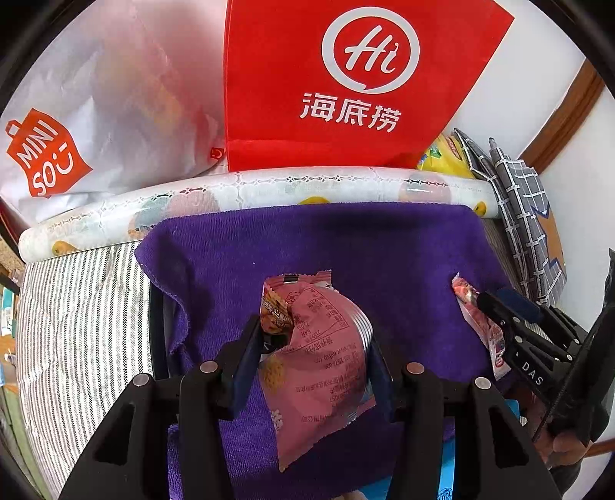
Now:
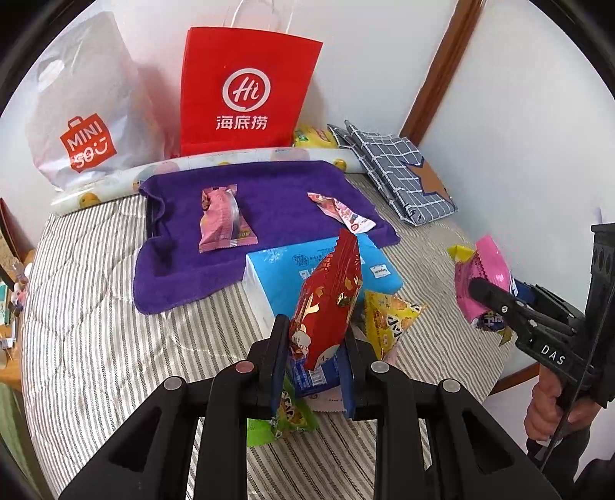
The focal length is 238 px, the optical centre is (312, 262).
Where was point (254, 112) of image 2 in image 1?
[380, 99]
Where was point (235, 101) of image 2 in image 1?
[348, 68]
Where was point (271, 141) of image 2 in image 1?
[395, 156]
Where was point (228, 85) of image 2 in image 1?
[337, 33]
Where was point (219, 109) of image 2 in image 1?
[312, 77]
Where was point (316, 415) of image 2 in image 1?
out of view
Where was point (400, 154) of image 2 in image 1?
[530, 194]
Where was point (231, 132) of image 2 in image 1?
[329, 127]
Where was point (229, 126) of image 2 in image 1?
[327, 115]
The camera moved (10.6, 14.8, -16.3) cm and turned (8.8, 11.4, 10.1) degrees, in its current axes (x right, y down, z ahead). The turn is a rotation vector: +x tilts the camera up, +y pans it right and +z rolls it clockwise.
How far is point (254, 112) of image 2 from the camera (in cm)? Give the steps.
In image 1: (380, 99)
Lens distortion: too large to triangulate
Estimated depth ≈ 36.1 cm
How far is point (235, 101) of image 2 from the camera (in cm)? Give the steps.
In image 1: (348, 68)
Lens distortion: too large to triangulate
Estimated depth ≈ 32.8 cm
